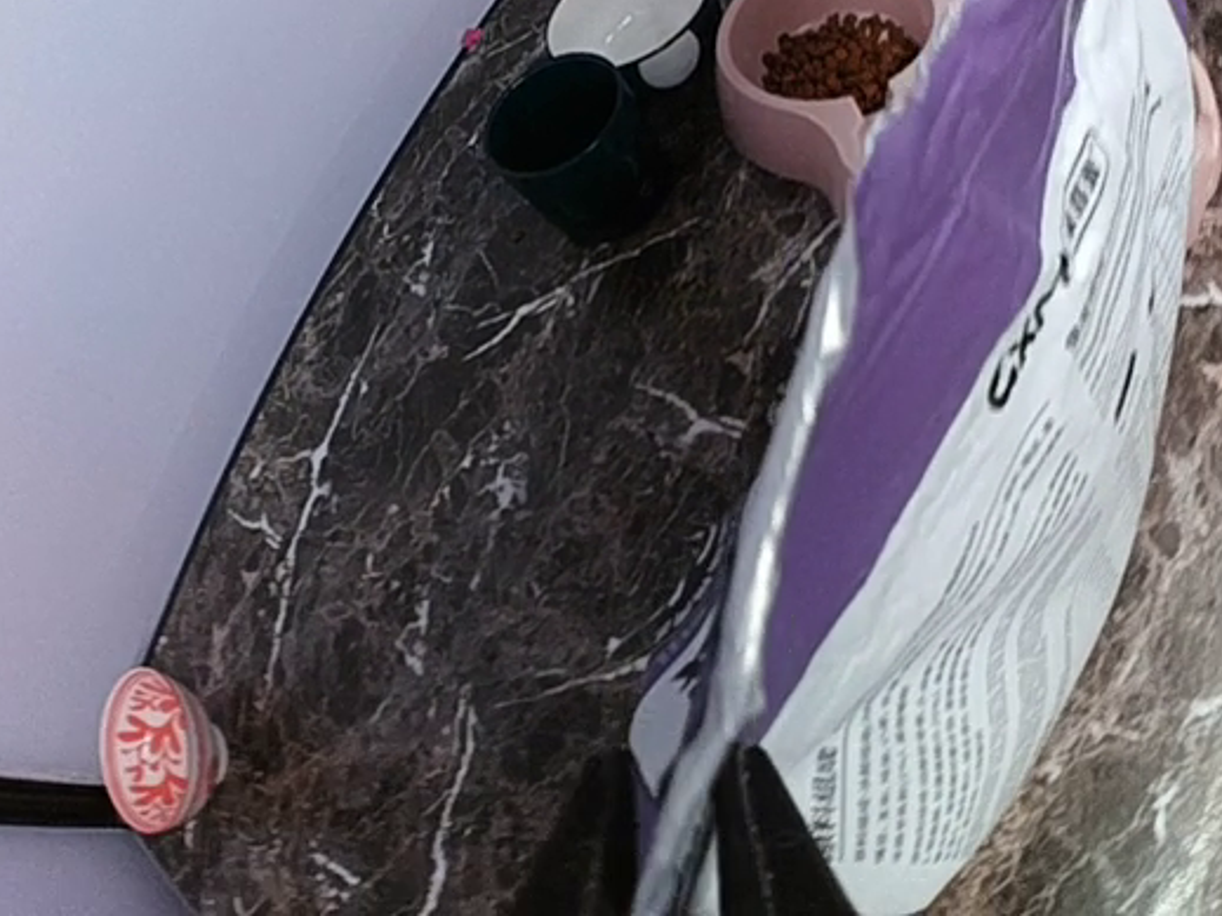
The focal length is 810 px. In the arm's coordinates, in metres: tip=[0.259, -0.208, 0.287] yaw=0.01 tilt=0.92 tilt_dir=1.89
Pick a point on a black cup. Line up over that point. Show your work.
Black cup: at (580, 184)
Going straight down, the gripper lands at: (908, 718)
Error right in the image: about -0.133 m
Error up in the image: about 0.277 m
Image right, in the arm's axes = (cos(yaw), sin(yaw)) = (cos(0.01), sin(0.01)) = (1.000, 0.010)
Image up, in the arm's axes = (-sin(yaw), cos(yaw)) = (-0.010, 1.000)
Move = error right * image right + error up * image up = -0.133 * (1.000, 0.010) + 0.277 * (-0.010, 1.000) = (-0.136, 0.276) m
New position = tip + move = (0.259, -0.208) + (-0.136, 0.276) = (0.123, 0.068) m
Distance to move = sqrt((-0.136)^2 + 0.276^2) = 0.308 m
Lined up before the move (within 0.02 m)? 0.308 >= 0.02, so no
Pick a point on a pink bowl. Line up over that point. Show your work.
Pink bowl: at (806, 140)
Going straight down, the gripper lands at: (908, 718)
Error right in the image: about -0.013 m
Error up in the image: about 0.292 m
Image right, in the arm's axes = (cos(yaw), sin(yaw)) = (cos(0.01), sin(0.01)) = (1.000, 0.010)
Image up, in the arm's axes = (-sin(yaw), cos(yaw)) = (-0.010, 1.000)
Move = error right * image right + error up * image up = -0.013 * (1.000, 0.010) + 0.292 * (-0.010, 1.000) = (-0.016, 0.292) m
New position = tip + move = (0.259, -0.208) + (-0.016, 0.292) = (0.243, 0.084) m
Distance to move = sqrt((-0.016)^2 + 0.292^2) = 0.292 m
Lined up before the move (within 0.02 m)? 0.292 >= 0.02, so no
